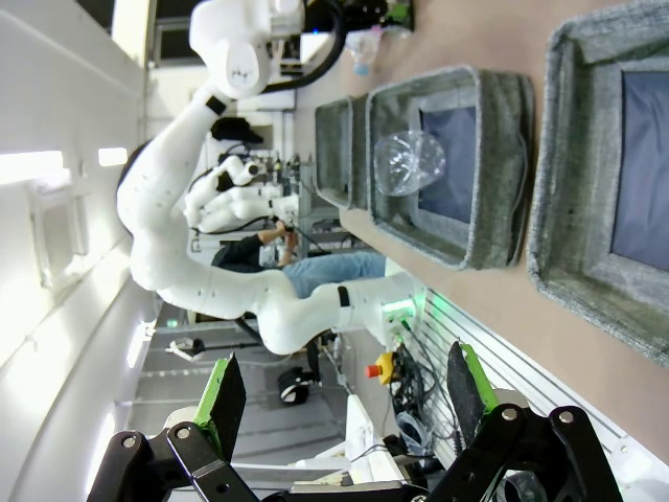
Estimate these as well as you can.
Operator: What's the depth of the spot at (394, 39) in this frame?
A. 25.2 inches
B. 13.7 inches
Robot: A
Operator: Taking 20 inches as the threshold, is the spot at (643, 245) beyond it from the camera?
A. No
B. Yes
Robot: A
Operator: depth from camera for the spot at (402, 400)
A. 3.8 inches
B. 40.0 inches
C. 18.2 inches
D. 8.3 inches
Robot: B
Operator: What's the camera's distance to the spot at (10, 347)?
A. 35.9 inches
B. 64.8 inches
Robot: B
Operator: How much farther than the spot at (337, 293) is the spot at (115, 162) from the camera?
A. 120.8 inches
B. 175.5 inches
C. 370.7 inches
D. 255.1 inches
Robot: A
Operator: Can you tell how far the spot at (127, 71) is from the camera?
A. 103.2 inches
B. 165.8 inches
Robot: B
